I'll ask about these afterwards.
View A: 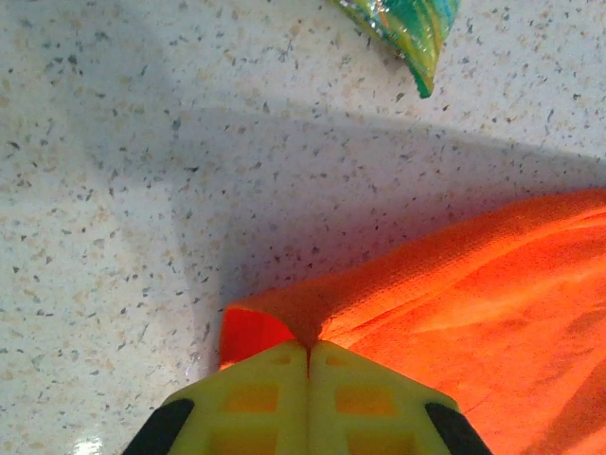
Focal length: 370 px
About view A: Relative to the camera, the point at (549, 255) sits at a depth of 7.4 inches.
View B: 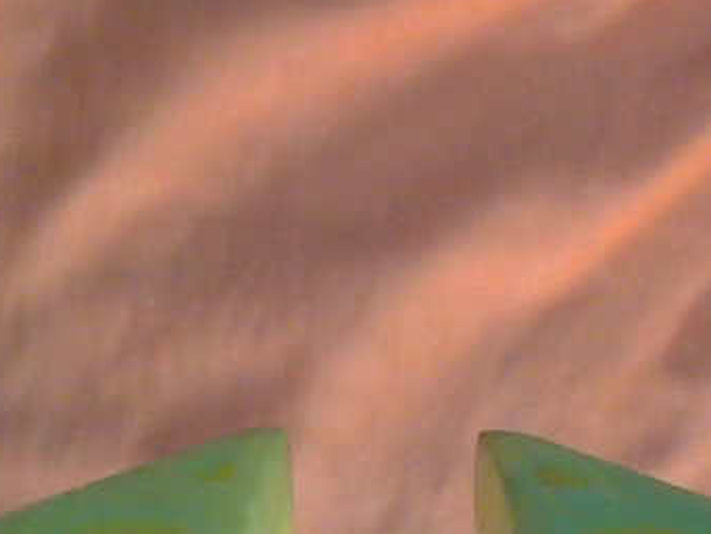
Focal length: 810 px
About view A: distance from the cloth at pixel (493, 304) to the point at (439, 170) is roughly 2.9 inches
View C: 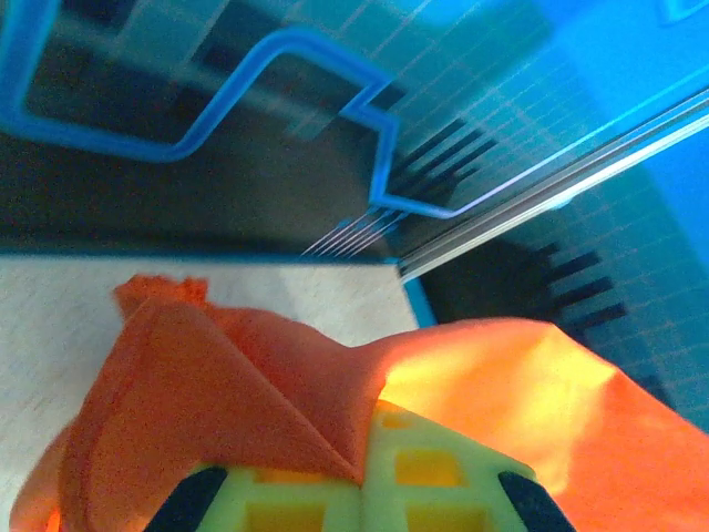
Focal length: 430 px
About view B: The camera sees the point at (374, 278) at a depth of 8.1 inches.
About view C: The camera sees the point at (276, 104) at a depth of 12.8 inches.
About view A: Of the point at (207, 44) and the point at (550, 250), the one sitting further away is the point at (550, 250).
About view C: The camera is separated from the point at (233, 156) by 14.3 inches.
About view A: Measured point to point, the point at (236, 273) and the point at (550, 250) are 6.3 inches apart.
